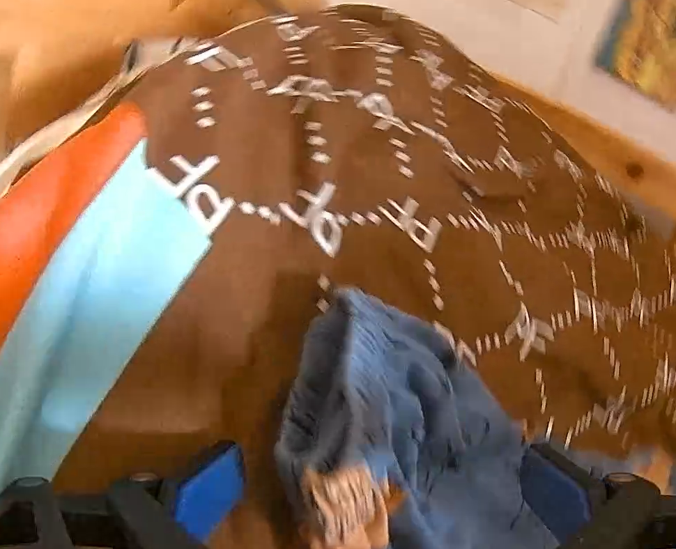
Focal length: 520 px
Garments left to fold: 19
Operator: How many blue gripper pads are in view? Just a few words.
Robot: Two blue pads
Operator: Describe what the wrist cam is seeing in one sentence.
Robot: A gripper is over a brown bedspread with a white letter-like pattern, with a crumpled blue cloth between its jaws and orange and light blue bands at the left.
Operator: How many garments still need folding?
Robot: There are 19 garments left to fold.
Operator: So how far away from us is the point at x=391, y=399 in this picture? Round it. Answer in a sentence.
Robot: The depth is 18cm.
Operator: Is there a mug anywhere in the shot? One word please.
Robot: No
